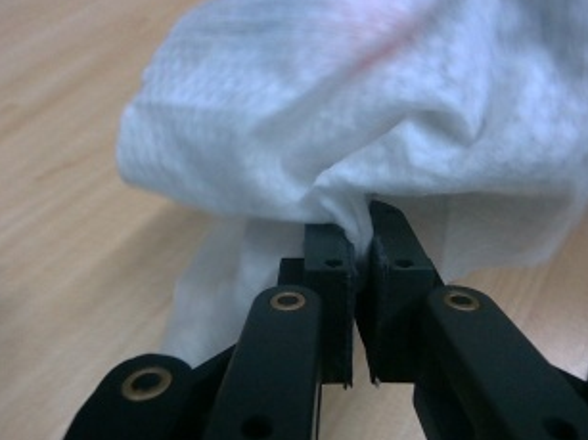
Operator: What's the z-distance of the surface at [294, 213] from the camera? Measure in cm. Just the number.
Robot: 9.5
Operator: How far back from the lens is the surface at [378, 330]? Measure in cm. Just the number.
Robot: 7.7
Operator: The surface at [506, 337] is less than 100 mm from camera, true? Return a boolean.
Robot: True
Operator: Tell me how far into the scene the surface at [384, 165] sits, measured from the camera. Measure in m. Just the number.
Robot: 0.085
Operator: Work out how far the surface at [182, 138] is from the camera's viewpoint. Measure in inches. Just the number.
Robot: 3.8
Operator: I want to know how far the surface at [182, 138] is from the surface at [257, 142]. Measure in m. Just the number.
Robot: 0.020
